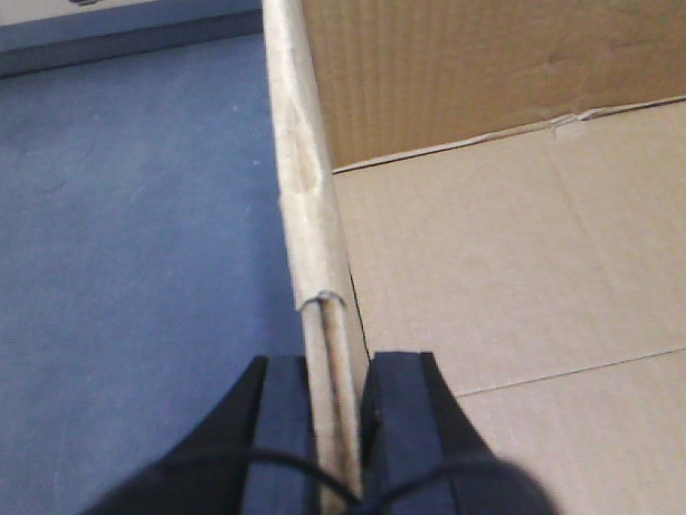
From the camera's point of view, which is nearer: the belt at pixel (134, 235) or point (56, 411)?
point (56, 411)
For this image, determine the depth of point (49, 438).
499 mm
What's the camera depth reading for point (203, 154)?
679 mm
